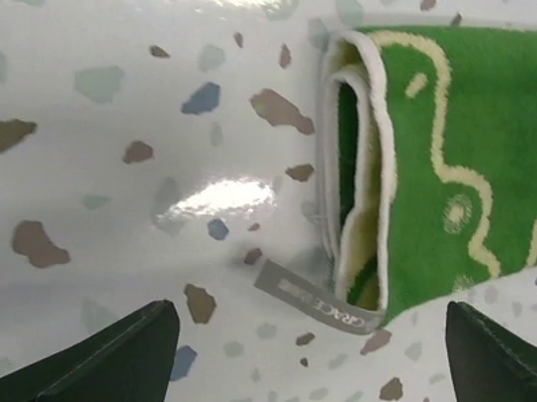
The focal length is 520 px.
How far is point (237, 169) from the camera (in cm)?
20.1
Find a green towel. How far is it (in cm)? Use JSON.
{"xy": [482, 146], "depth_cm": 25.5}
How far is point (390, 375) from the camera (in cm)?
29.0
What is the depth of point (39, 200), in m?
0.163
